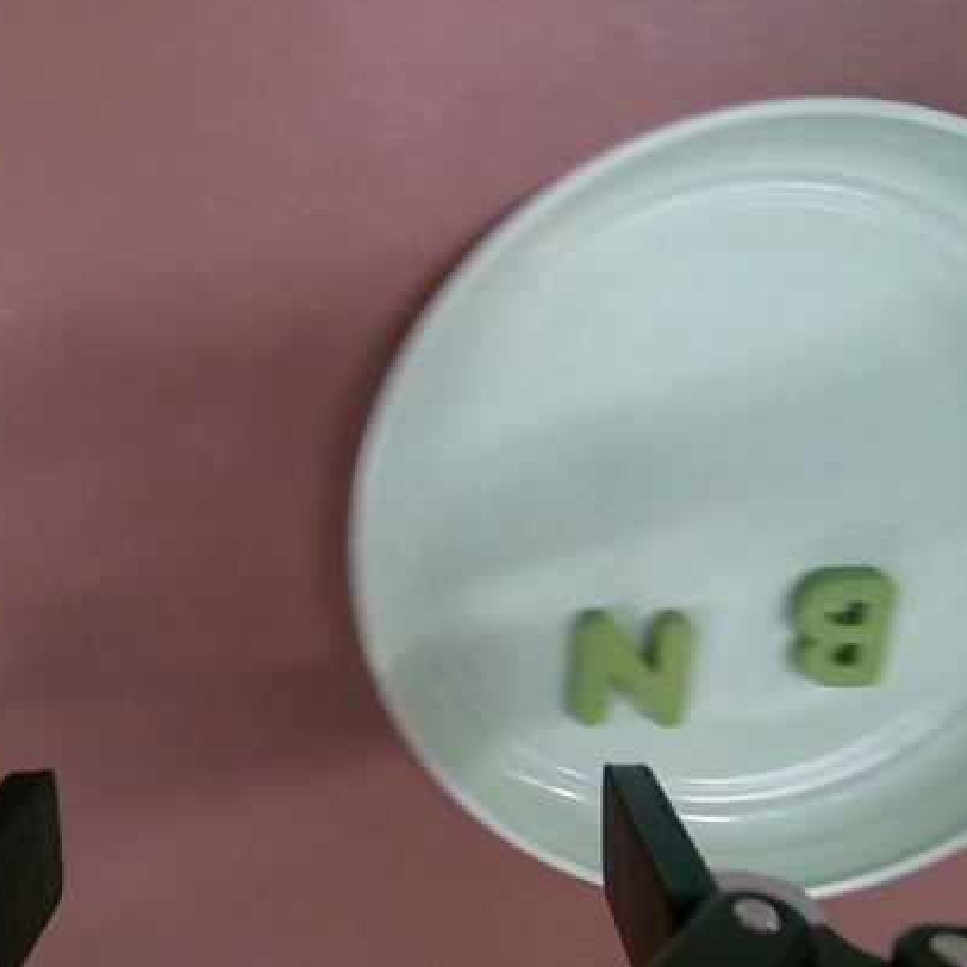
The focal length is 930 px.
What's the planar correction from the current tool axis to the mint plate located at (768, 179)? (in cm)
9.7 cm right, 11.5 cm up
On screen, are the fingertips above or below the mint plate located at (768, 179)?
below
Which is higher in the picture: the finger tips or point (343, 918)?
the finger tips
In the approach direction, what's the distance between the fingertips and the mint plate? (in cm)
5.8 cm
